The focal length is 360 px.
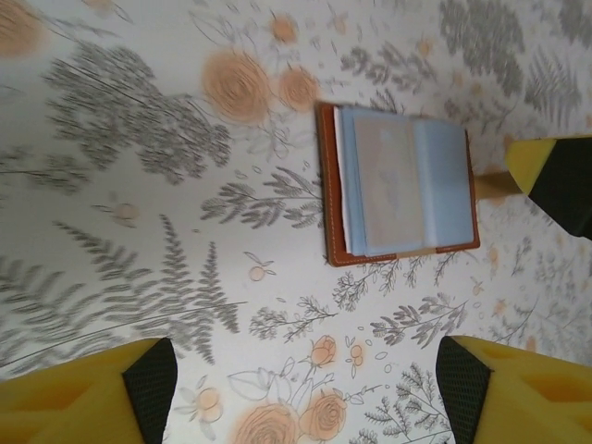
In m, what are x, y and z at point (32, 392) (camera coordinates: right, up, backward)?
(-0.050, -0.032, -0.066)

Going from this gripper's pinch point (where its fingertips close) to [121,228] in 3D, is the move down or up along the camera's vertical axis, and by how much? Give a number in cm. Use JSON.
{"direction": "up", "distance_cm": 3.1}

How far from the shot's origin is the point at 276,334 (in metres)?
0.20

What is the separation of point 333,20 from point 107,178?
182 mm

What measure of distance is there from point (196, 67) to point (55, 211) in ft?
0.33

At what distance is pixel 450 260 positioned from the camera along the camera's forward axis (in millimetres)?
292

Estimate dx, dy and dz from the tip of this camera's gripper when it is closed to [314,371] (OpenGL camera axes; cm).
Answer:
(0.8, -5.4, -11.9)

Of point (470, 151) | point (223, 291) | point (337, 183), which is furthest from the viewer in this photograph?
point (470, 151)

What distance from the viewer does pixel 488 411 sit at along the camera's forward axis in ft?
0.23

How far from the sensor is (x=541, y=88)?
0.41 meters

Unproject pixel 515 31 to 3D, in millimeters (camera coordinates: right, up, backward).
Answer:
(236, 207, -388)

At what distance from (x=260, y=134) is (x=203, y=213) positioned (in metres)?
0.06

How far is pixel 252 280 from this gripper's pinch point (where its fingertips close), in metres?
0.11

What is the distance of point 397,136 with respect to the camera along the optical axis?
0.25m

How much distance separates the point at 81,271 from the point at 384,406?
0.20m

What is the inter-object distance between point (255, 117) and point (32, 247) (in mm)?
125

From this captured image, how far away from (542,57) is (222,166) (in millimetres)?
429

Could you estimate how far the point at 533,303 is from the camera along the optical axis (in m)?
0.36

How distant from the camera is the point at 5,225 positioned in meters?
0.14

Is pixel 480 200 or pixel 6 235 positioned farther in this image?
pixel 480 200

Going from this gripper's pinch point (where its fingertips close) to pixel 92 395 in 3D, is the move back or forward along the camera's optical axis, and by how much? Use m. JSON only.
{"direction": "back", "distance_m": 0.029}

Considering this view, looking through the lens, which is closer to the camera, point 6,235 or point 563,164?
point 6,235

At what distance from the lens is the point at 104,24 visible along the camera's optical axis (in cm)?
16.7

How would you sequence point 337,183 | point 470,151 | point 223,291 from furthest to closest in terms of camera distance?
point 470,151, point 337,183, point 223,291

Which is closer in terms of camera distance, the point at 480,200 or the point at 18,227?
the point at 18,227

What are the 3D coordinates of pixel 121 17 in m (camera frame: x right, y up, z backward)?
(-0.085, 0.099, -0.171)

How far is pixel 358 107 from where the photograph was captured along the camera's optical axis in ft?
0.82
